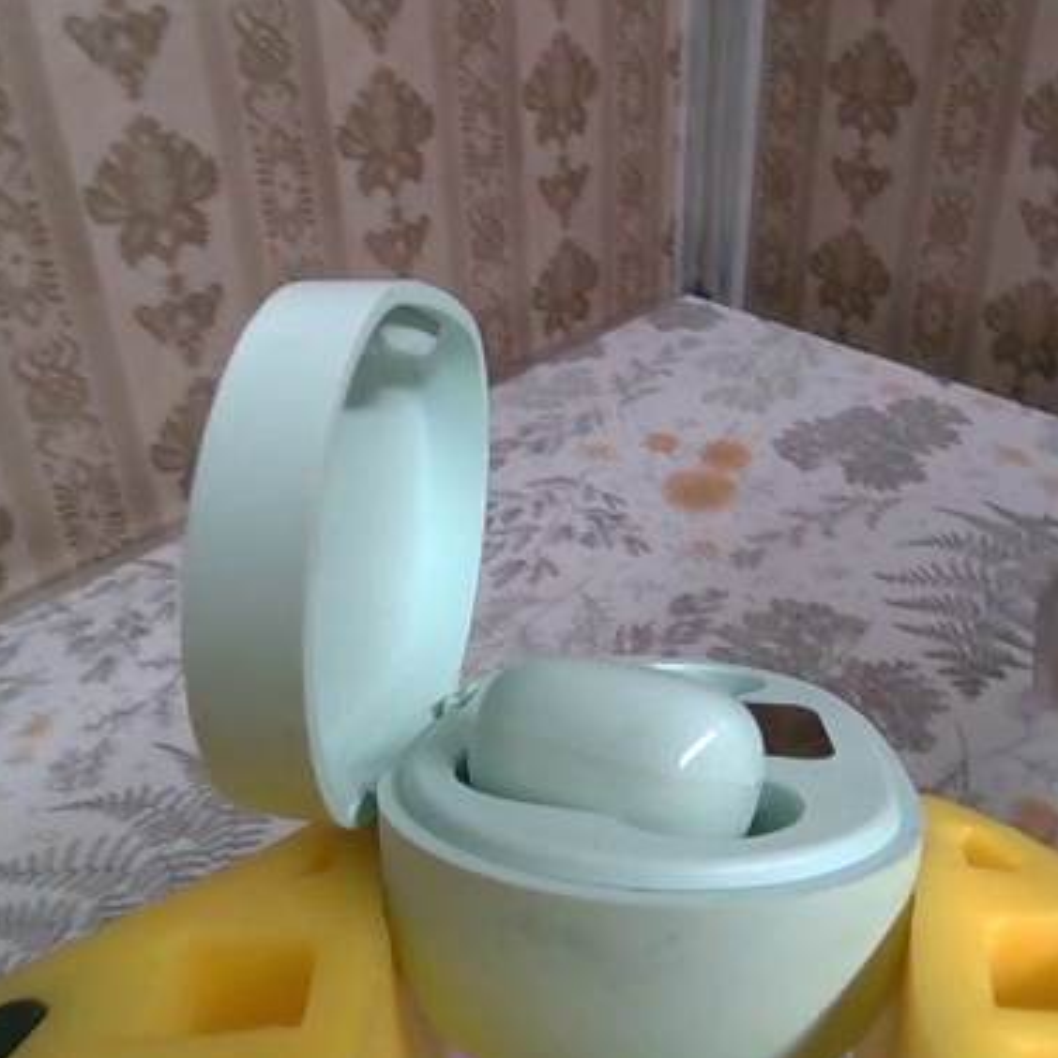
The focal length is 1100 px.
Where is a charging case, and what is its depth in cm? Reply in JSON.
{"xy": [620, 966], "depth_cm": 6.3}
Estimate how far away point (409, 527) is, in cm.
10.6
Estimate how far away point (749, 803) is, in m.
0.072
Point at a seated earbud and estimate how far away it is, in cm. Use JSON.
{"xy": [645, 747], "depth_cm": 7.1}
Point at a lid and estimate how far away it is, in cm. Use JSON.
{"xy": [308, 538], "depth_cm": 6.1}
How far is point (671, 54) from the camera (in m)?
0.776
